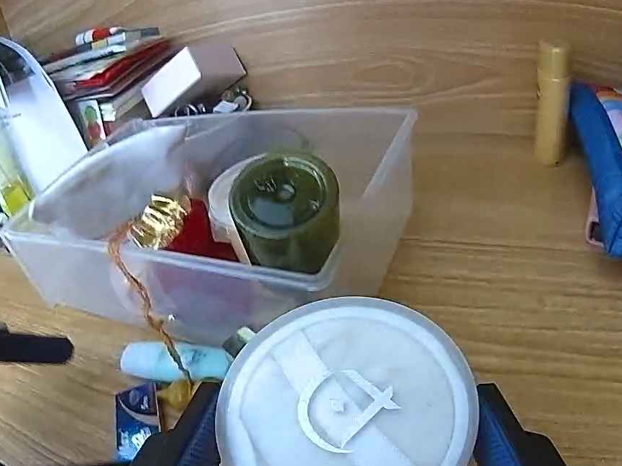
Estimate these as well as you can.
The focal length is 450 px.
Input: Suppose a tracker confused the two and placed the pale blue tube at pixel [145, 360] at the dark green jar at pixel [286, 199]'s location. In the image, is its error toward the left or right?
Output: right
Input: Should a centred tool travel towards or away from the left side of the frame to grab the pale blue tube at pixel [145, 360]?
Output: towards
